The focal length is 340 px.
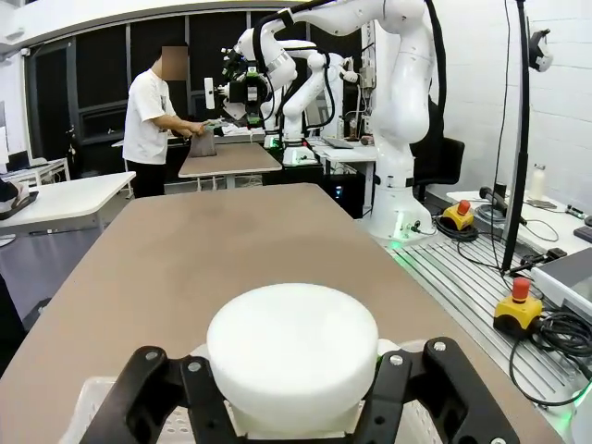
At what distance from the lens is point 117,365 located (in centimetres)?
32.4

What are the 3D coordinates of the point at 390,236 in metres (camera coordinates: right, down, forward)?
(0.279, 0.024, 0.936)

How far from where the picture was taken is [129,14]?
338.3cm

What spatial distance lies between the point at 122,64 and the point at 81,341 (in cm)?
470.5

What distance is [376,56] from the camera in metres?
4.372

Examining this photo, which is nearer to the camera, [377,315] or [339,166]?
[377,315]

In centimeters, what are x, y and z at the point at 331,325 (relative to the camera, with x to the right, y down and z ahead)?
(1.2, 3.1, 10.3)

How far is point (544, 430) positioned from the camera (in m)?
0.210

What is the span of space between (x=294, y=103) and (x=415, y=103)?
3.812 feet

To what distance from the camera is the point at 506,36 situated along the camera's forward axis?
2163 millimetres

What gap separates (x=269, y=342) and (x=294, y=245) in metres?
0.530

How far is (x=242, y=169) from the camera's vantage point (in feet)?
6.065

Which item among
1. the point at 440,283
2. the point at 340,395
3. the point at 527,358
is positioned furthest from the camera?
the point at 440,283

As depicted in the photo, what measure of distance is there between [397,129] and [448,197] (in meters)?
0.559

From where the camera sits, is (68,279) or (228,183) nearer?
(68,279)

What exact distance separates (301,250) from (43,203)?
1070 mm

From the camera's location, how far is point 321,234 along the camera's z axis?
0.675 metres

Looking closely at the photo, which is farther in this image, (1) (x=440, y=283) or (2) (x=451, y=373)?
(1) (x=440, y=283)

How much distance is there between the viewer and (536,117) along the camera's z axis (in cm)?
210.2

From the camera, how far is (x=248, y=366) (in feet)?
0.298

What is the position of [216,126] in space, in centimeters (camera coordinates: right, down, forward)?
(-96.2, -127.1, 397.0)

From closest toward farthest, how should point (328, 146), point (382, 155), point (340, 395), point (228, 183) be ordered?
point (340, 395) < point (382, 155) < point (228, 183) < point (328, 146)

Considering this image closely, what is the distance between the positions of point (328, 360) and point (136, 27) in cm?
501.0
